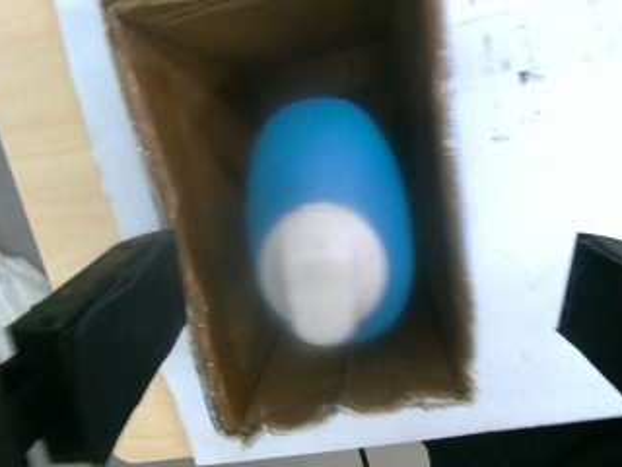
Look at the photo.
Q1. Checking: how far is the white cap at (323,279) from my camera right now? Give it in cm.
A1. 12.6

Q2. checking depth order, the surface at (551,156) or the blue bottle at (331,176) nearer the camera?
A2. blue bottle at (331,176)

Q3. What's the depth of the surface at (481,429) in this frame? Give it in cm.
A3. 31.8

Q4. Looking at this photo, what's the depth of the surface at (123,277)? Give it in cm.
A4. 7.6

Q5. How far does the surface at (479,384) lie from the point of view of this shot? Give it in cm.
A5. 31.1

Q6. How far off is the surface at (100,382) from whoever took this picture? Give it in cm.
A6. 6.8

